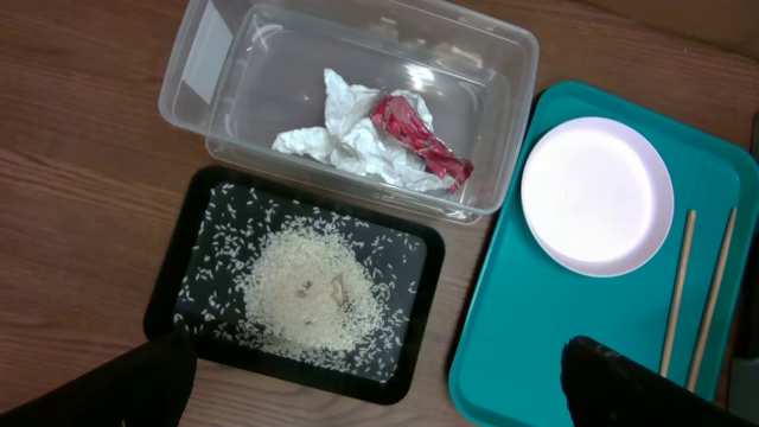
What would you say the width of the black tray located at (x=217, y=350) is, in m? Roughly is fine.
roughly 0.20 meters
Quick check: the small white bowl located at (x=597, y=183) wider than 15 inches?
nope
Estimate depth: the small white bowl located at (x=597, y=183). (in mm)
roughly 465 millimeters
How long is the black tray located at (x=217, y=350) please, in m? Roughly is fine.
roughly 0.29 meters
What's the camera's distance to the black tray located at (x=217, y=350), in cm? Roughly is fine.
roughly 41 centimeters
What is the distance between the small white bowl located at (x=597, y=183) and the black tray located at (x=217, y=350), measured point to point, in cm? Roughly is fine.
roughly 48 centimeters
